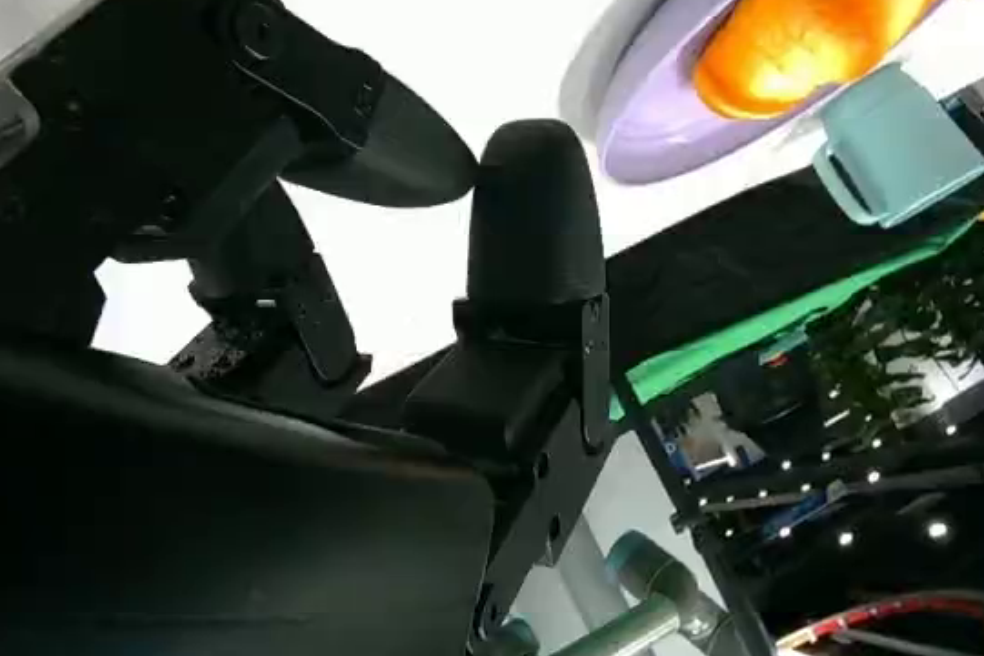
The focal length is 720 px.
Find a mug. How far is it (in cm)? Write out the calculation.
Position in the image: (892, 149)
Edges: (827, 192), (945, 109)
Apparent size = √((945 − 827)² + (192 − 109)²) = 144 px
Actual size ≈ 9.3 cm
Distance = focal length × actual size / apparent size = 720 × 9.3 / 144 = 46.5 cm
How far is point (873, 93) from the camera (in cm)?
48.8
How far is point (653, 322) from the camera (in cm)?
91.9
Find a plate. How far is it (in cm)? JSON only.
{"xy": [648, 129], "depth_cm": 35.6}
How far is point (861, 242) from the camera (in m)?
0.97
